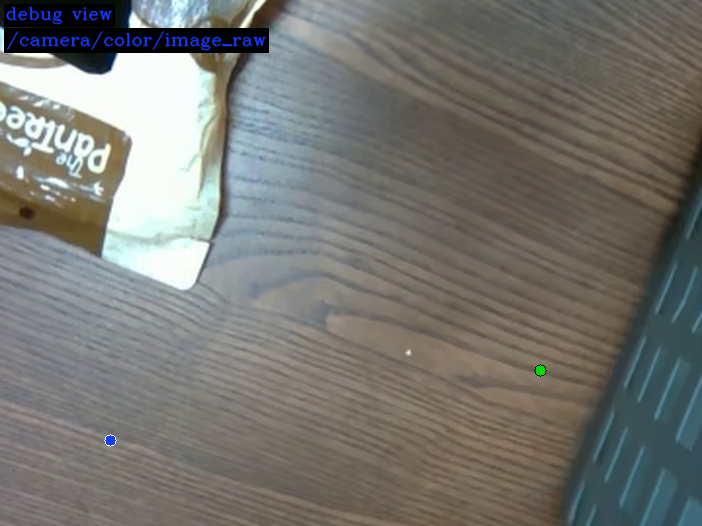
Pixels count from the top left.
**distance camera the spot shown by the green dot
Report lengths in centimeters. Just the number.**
32.0

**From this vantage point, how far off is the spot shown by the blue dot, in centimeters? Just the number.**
33.4

